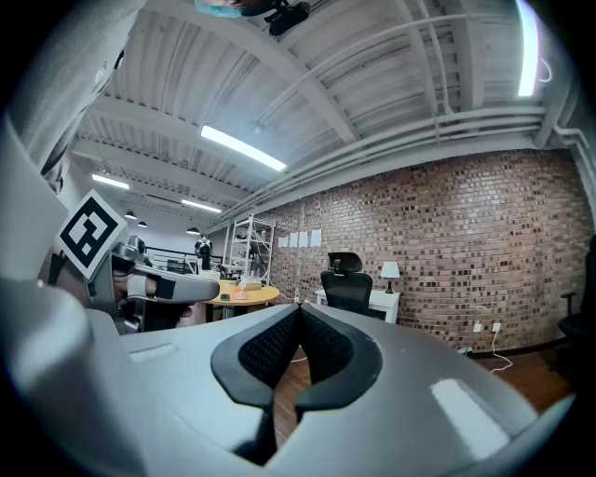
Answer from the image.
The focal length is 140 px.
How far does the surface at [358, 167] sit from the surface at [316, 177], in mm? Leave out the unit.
727
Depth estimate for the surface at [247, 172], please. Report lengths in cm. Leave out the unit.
307.6
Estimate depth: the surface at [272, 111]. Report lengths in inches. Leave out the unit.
60.0
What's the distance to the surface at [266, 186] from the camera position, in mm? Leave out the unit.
2914
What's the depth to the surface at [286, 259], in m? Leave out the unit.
2.849
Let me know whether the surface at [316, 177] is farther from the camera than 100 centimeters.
Yes.
